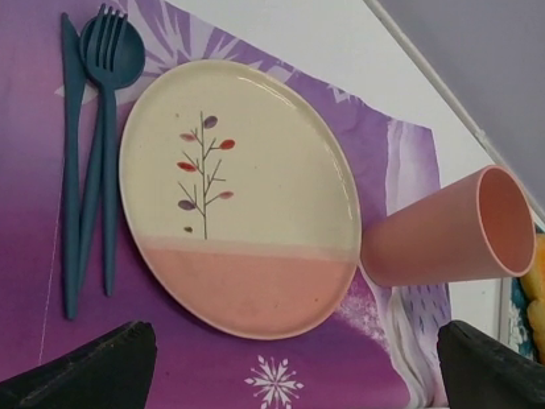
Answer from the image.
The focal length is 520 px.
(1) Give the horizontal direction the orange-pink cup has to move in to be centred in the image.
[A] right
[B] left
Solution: [B]
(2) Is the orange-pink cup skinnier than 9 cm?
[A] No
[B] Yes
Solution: [B]
